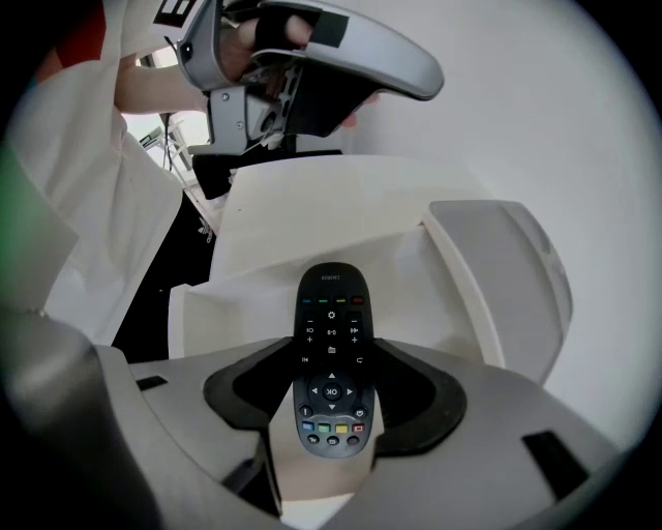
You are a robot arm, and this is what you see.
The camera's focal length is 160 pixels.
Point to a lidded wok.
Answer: I'd need a view that shows the lidded wok, and this one doesn't.
What distance is the black remote control from the camera at?
Answer: Estimated at 87 mm.
